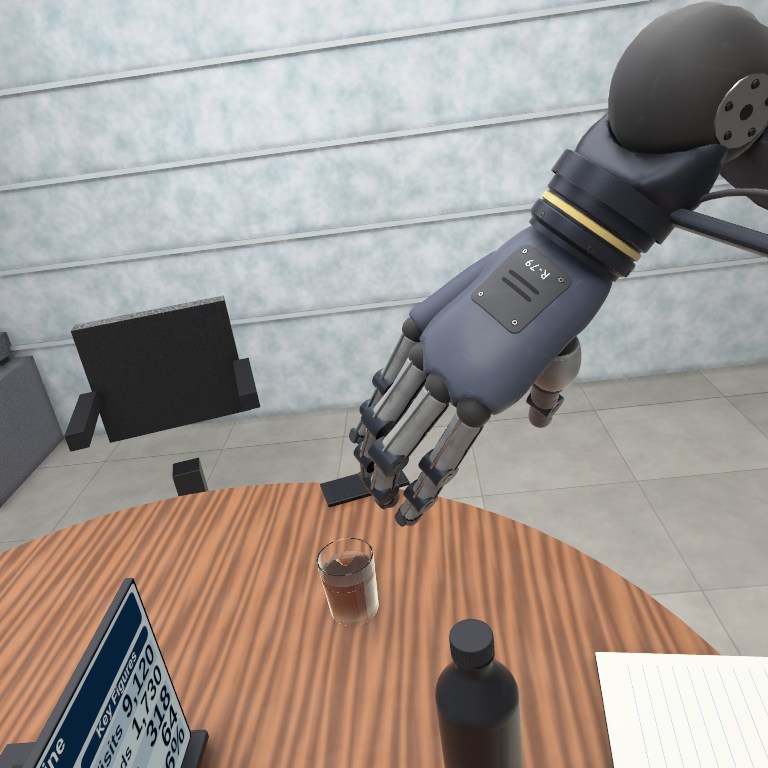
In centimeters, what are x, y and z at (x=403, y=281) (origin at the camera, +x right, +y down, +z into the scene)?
(8.6, -45.3, 288.4)

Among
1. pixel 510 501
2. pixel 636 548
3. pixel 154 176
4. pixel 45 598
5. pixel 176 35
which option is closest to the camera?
pixel 45 598

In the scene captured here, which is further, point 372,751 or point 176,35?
point 176,35

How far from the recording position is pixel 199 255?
285.1cm

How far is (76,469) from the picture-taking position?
2.944 metres

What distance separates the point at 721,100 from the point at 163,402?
1981 millimetres

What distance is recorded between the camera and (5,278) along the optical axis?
2910mm

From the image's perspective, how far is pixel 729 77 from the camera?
26.9 cm

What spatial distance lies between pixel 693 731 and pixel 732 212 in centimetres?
259.2

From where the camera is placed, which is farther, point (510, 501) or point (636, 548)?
point (510, 501)

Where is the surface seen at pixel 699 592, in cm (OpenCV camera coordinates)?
(88.2, 58.3, 182.5)

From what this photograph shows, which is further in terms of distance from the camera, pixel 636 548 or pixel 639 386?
pixel 639 386

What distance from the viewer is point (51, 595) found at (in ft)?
3.322

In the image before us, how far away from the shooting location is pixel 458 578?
3.054 feet

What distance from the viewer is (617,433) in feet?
8.630

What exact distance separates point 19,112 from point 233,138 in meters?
0.857

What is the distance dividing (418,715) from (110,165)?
2614 millimetres

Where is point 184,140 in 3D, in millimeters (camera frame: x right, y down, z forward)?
(-810, -989, 2651)

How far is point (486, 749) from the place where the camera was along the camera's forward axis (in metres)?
0.507

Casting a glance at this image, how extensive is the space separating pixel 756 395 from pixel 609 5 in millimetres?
1663

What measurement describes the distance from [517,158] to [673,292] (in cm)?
92.5

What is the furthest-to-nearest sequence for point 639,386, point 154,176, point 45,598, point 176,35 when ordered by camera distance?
point 639,386, point 154,176, point 176,35, point 45,598

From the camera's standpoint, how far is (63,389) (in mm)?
3140
